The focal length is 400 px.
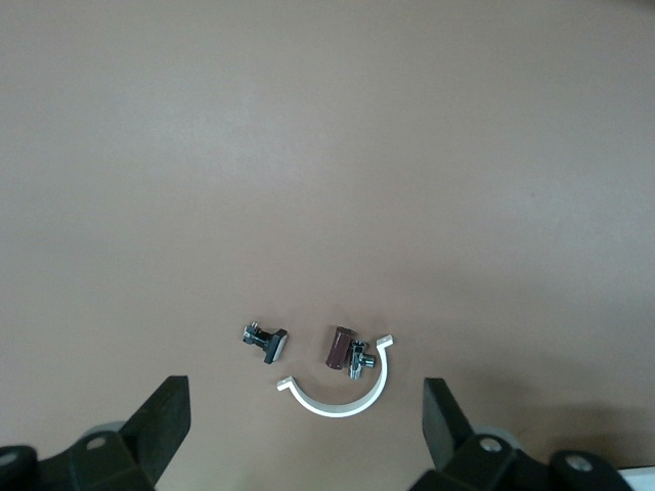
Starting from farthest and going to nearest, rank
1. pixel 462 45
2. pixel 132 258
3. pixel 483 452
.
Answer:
pixel 132 258 > pixel 462 45 > pixel 483 452

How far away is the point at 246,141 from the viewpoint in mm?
604

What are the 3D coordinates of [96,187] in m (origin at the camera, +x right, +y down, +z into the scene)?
(-0.371, -0.099, 0.624)

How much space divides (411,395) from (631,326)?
0.36 m

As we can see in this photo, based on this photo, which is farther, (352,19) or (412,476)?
(412,476)

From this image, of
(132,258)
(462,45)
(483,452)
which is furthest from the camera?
(132,258)

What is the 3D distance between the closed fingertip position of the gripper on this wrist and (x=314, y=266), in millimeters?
462

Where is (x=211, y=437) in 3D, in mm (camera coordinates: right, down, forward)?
(-203, 319, 671)

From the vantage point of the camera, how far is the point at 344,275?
0.62m

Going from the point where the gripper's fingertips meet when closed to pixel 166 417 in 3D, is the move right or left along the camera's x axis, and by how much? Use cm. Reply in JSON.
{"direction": "left", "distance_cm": 4.5}

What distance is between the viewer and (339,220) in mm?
614

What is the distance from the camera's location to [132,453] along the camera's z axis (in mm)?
114

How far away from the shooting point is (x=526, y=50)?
1.865ft

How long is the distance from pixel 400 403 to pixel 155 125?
1.931 feet

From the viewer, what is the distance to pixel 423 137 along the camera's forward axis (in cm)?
59.2

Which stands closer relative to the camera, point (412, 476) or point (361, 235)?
point (361, 235)

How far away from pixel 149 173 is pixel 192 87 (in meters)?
0.15

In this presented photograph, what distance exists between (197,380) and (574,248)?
638mm

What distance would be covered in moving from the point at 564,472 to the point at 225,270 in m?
0.58

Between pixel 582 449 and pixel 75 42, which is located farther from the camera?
pixel 582 449

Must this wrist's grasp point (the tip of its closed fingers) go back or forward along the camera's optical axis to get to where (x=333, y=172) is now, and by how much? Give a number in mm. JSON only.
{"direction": "forward", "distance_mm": 440}

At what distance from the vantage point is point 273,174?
0.61m

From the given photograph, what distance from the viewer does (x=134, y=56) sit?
59.5 centimetres

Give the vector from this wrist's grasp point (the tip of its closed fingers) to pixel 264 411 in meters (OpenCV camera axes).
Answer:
(-0.100, 0.208, 0.496)

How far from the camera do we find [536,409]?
2.096ft

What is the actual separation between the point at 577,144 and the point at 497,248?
0.622 ft

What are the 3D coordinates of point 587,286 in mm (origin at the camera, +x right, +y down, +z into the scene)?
(398, 57, 609)
